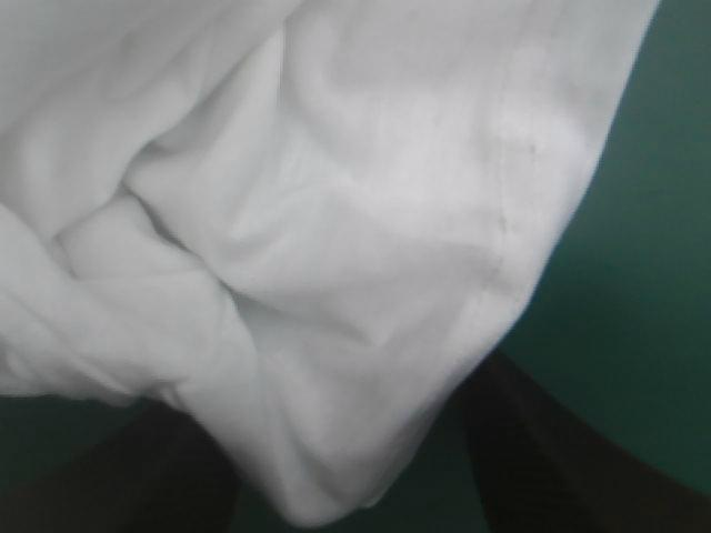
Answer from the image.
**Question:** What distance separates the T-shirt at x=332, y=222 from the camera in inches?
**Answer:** 3.7 inches

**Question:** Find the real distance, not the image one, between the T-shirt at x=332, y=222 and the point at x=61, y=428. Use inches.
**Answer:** 3.5 inches

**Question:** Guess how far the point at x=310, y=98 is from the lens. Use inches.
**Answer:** 3.7 inches

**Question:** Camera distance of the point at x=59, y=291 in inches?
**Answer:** 3.5 inches

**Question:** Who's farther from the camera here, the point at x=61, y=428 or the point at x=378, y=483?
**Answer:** the point at x=61, y=428

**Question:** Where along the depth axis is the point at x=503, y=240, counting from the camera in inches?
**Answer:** 3.8 inches

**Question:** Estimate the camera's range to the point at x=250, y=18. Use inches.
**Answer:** 3.5 inches

